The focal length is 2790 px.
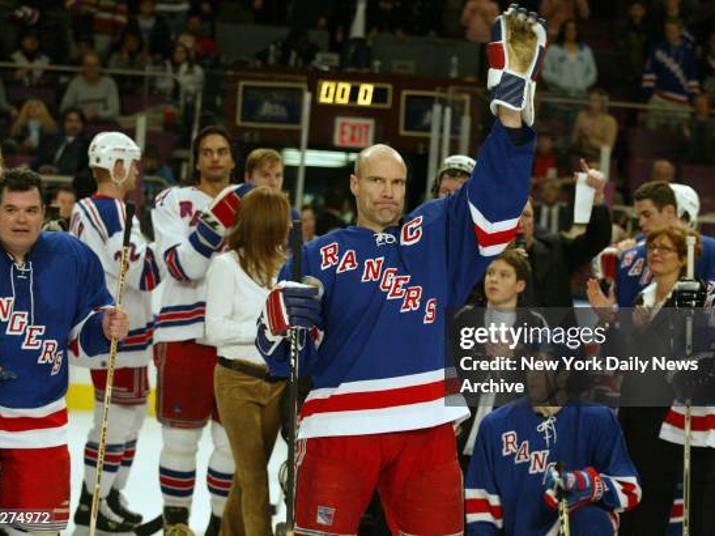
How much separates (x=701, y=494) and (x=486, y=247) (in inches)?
101

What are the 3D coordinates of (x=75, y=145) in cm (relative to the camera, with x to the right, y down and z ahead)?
(-167, -72, 1658)

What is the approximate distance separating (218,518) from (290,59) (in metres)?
10.00

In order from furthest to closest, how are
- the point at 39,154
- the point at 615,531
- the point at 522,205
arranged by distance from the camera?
the point at 39,154 > the point at 615,531 > the point at 522,205

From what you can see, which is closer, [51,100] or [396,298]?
[396,298]

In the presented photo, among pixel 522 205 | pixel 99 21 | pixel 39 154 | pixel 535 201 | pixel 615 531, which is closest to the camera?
pixel 522 205

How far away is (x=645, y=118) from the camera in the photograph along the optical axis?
16.5 m

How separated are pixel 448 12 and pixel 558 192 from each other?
9.42m

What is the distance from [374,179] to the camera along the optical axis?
7.43 meters

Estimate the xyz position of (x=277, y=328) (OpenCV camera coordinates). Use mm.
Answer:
(-203, 155, 7121)

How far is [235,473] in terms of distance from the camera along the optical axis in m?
9.60

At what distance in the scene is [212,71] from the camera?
1656cm

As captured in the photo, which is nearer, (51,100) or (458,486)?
(458,486)

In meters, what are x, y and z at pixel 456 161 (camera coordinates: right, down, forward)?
(0.36, -0.39, 10.19)

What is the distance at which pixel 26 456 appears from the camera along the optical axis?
8.07 metres

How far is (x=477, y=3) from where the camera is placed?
21.4 metres

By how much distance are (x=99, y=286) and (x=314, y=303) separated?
1673mm

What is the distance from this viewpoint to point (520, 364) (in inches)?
362

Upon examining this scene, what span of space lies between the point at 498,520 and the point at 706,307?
1.06m

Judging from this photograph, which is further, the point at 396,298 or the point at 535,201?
the point at 535,201

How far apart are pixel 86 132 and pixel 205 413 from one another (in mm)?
7656

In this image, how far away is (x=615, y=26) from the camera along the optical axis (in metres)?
24.4

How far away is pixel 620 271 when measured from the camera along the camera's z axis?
11.3 m
